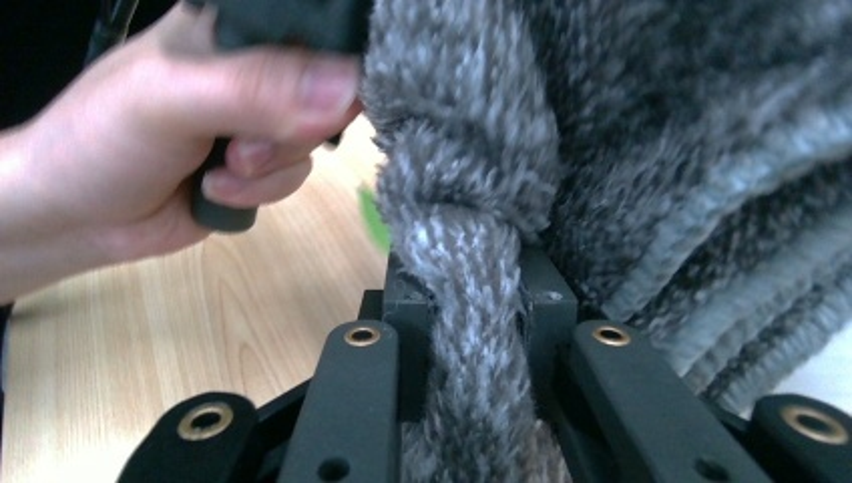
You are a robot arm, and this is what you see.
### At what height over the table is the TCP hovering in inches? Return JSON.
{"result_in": 4.4}

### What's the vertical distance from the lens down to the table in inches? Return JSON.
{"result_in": 8.1}

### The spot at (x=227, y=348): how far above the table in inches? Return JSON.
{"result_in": 0.0}

